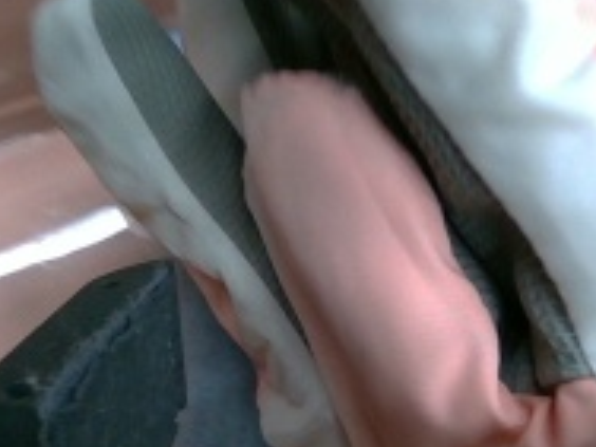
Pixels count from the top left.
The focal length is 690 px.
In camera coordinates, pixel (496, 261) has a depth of 8 centimetres.
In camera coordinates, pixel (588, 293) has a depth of 7 centimetres.
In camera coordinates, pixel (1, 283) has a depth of 17 centimetres.
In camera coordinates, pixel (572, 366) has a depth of 7 centimetres.
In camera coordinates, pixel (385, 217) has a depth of 8 centimetres.
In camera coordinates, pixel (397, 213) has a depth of 8 centimetres.
